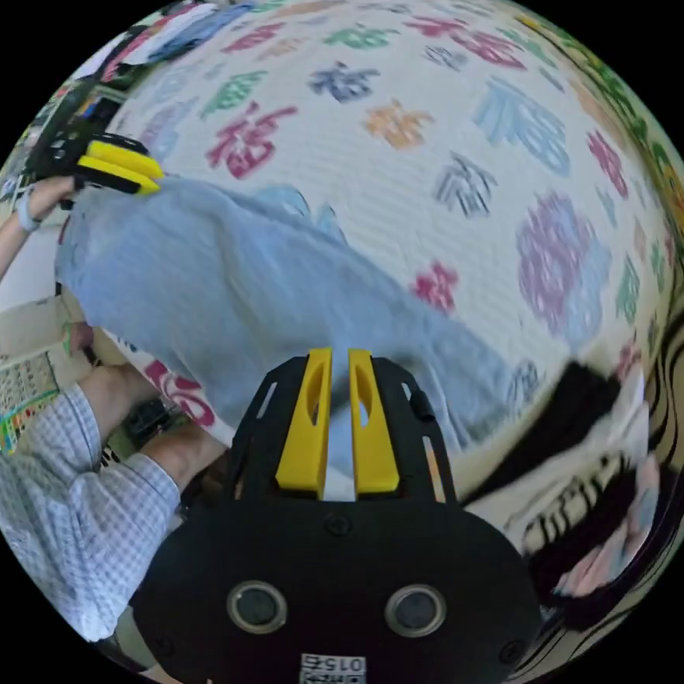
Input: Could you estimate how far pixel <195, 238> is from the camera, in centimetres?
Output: roughly 22.2 cm
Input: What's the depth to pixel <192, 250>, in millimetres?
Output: roughly 227 mm
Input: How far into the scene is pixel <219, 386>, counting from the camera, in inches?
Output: roughly 10.3 in
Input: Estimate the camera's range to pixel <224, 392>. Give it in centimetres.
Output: roughly 26.1 cm
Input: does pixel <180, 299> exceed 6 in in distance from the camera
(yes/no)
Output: yes
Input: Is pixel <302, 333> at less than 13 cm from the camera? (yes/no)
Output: no
